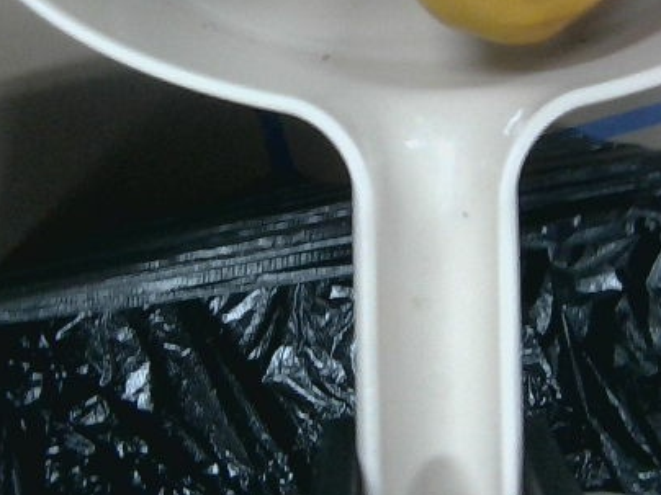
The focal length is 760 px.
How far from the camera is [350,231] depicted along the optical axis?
0.841 feet

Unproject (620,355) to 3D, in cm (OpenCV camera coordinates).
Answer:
(10.1, 3.8, 26.1)

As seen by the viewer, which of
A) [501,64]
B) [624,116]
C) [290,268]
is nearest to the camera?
[501,64]

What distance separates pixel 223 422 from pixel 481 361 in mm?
246

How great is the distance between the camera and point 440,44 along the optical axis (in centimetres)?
18.0

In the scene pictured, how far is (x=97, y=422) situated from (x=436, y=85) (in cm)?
26.4

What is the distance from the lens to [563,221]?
0.810 feet

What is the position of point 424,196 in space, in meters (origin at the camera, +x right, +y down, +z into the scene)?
(0.018, -0.009, 0.141)

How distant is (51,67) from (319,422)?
0.201 m

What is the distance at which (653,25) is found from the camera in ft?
0.548

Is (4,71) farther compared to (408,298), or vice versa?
(4,71)

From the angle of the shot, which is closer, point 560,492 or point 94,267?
point 560,492

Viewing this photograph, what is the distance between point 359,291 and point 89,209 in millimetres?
249

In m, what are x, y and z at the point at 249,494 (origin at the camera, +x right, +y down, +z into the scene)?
(-0.038, 0.116, 0.369)

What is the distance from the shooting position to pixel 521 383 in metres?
0.136

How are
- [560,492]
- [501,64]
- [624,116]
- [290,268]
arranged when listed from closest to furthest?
[560,492] → [501,64] → [290,268] → [624,116]

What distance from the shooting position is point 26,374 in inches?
13.72

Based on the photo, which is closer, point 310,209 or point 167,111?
point 310,209

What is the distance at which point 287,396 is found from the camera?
35.5 centimetres

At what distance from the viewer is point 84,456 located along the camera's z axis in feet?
1.183

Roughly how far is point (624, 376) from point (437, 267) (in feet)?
0.514

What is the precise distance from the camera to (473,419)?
0.438 feet

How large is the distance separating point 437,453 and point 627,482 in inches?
7.10
